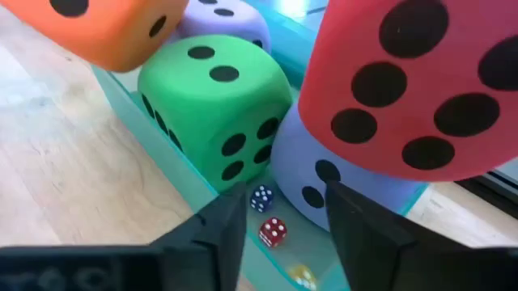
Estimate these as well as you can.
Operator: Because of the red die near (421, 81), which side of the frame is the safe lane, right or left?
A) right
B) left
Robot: B)
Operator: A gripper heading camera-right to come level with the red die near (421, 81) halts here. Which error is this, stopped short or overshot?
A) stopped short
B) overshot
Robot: A)
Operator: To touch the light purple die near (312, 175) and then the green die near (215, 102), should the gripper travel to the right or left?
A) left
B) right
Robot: A)
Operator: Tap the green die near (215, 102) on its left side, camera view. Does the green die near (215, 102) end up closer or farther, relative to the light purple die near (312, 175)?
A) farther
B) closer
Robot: B)
